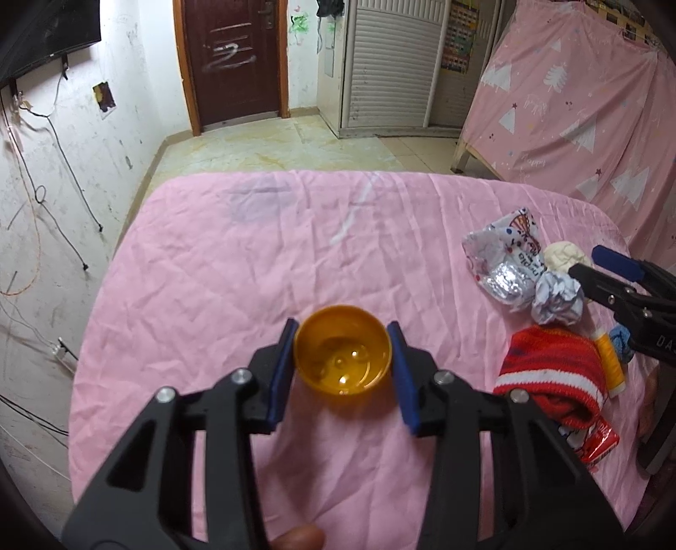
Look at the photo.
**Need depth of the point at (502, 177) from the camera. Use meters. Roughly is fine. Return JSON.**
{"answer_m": 1.24}

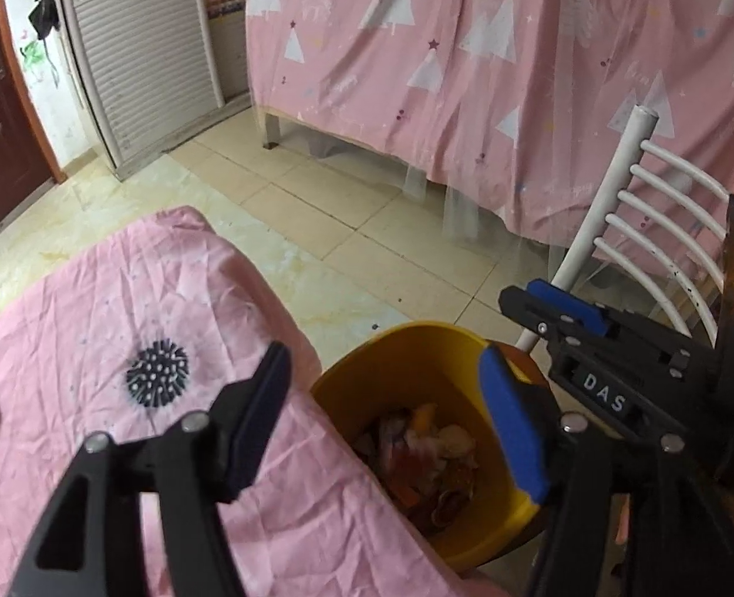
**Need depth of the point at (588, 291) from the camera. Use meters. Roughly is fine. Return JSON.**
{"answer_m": 1.10}

